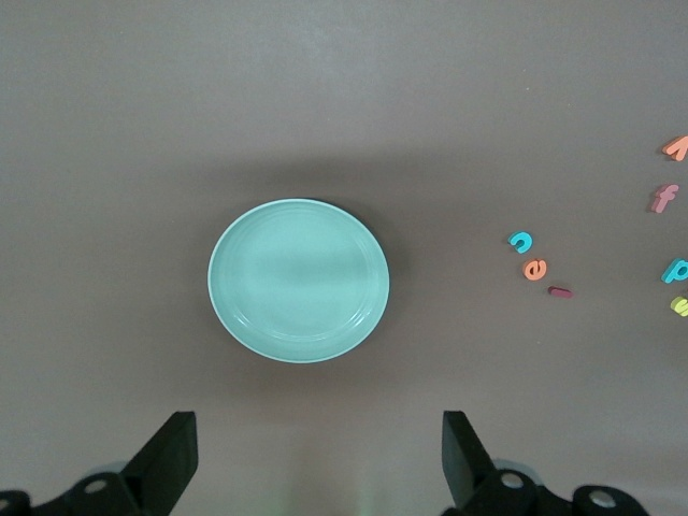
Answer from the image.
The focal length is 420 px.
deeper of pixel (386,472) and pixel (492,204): Pixel (386,472).
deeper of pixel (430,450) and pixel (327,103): Pixel (430,450).
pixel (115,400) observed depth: 528 millimeters.
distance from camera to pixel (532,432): 581 millimeters.
